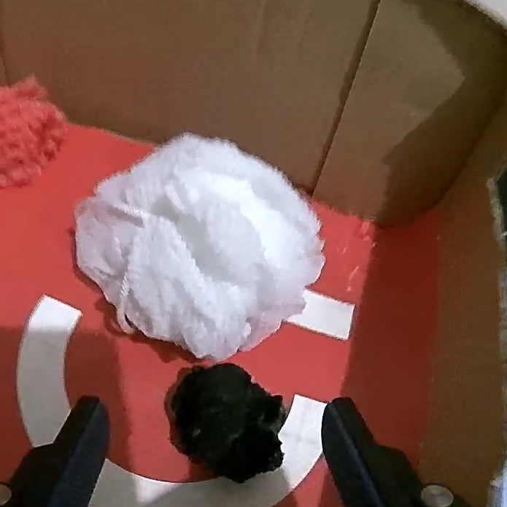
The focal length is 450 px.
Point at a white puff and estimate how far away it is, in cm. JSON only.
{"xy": [201, 246], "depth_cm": 15.2}
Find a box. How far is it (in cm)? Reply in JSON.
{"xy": [388, 94], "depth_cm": 18.5}
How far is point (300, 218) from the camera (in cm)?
16.8
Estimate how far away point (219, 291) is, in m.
0.155
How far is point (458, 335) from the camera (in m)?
0.152
